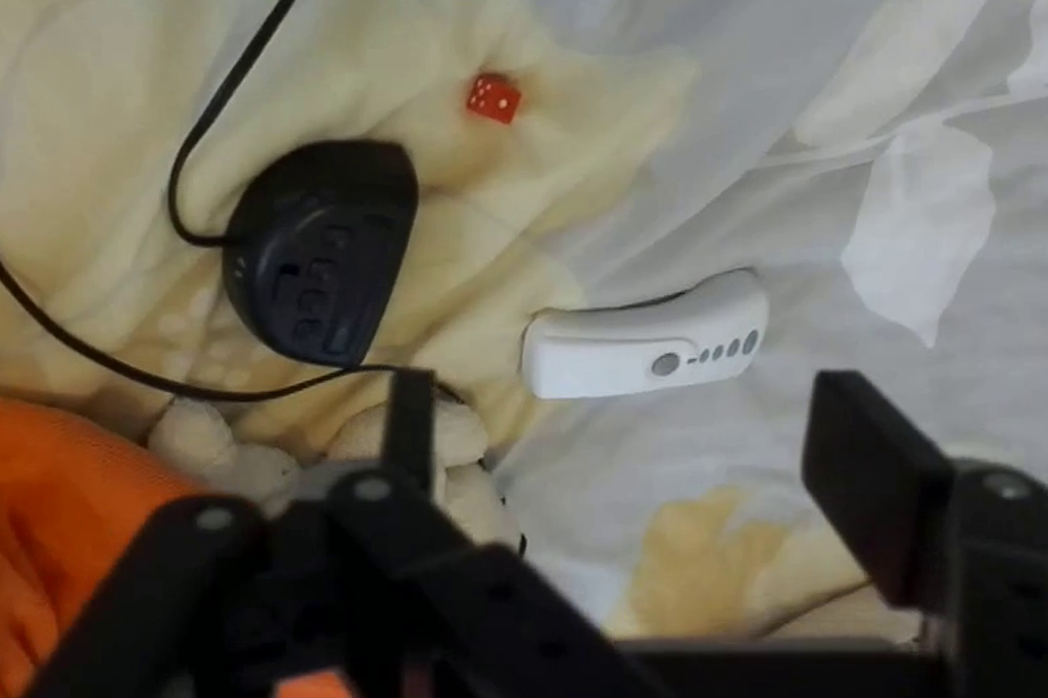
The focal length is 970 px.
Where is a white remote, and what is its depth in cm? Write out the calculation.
Position in the image: (643, 346)
Endpoints: (521, 370), (768, 316)
Apparent size = sqrt((768 - 521)**2 + (370 - 316)**2) = 253 px
Real size ~ 13.2 cm
Distance = focal length * real size / apparent size = 970 * 13.2 / 253 = 50.6 cm
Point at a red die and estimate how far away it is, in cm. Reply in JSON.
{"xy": [496, 97], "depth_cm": 40.0}
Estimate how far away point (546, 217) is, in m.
0.442
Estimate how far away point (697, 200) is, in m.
0.458
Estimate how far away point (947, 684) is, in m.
0.083
